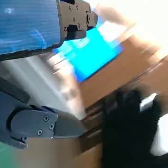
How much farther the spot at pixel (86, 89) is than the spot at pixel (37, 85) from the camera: 239 centimetres.
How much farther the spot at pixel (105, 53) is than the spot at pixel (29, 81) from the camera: 28 centimetres.
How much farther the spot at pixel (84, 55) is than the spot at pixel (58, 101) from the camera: 19 centimetres.
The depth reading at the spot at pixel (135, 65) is 351 centimetres.
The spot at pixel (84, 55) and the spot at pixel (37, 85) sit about 43 centimetres from each other.
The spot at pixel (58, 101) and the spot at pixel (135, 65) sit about 267 centimetres from each other.
